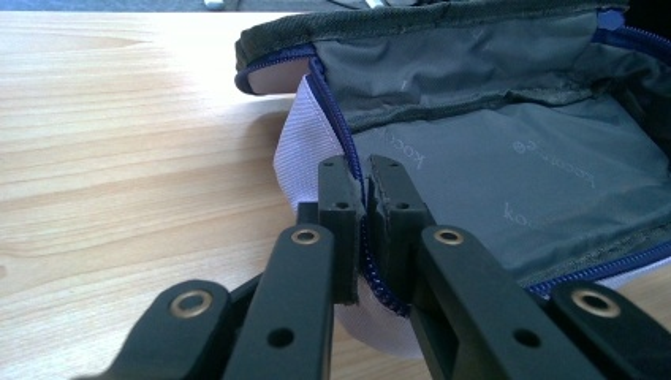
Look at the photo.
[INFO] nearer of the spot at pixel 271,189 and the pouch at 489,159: pouch at 489,159
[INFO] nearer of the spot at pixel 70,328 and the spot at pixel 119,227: spot at pixel 70,328
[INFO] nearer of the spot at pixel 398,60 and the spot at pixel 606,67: spot at pixel 398,60
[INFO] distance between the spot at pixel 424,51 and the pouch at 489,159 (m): 0.059
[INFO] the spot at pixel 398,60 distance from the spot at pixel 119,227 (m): 0.160
